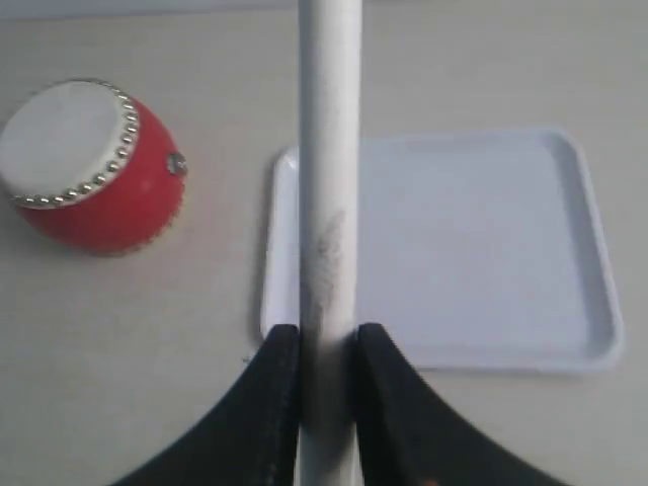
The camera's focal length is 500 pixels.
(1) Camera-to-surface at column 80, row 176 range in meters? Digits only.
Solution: 0.381
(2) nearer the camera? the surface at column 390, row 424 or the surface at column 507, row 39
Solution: surface at column 390, row 424
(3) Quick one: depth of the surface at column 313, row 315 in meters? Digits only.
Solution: 0.107
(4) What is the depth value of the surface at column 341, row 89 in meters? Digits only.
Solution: 0.101
